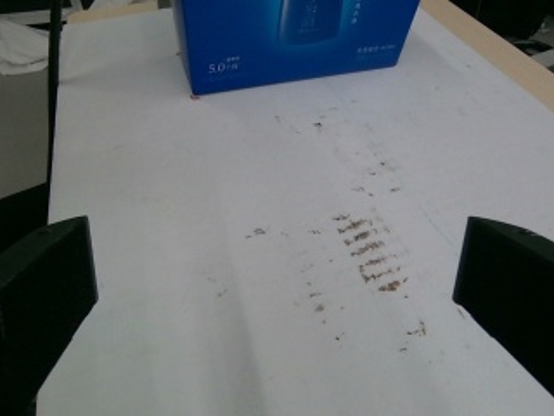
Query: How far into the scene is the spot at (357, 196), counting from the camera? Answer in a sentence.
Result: Its depth is about 32.9 cm.
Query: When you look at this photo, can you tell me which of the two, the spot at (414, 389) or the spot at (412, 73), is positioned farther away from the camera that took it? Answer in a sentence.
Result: My answer is the spot at (412, 73).
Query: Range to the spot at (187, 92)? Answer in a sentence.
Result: It's roughly 40.9 cm from the lens.
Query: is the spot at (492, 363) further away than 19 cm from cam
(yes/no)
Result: yes
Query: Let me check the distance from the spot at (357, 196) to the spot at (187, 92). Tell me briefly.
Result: About 21.9 cm.
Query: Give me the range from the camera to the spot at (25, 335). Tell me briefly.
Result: About 6.2 cm.
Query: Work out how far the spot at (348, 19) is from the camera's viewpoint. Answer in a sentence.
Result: I'd say 39.2 cm.
